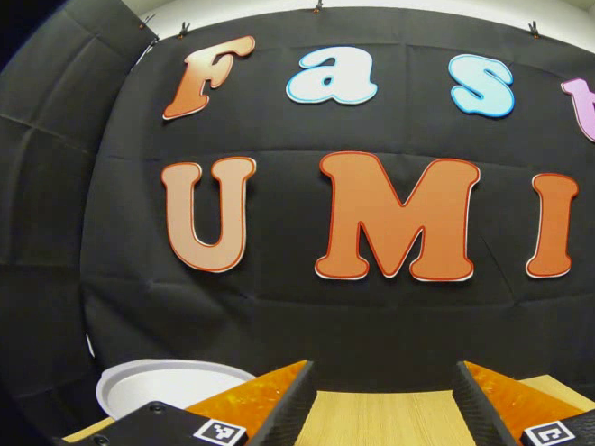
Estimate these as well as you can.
**Let me know whether point <196, 213> is farther from the camera than 17 inches. Return JSON.**
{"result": true}

**Which one is less deep in the scene, point <278, 338> or point <478, 240>? Return JSON.**
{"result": "point <478, 240>"}

**Depth reading at point <434, 150>, in inches? Round it. Return JSON.**
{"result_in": 21}

**In this picture, how far from the camera is point <578, 328>, in inches? Round it. Return JSON.**
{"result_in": 17}

**Camera distance of point <455, 84>, in inches? Round it. Return JSON.**
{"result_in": 20}

**distance camera point <490, 390>
(in inches) Round it. Return JSON.**
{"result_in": 3}

**How far does point <478, 240> sit from point <455, 84>, in inches? Round it. Return JSON.**
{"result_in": 16}

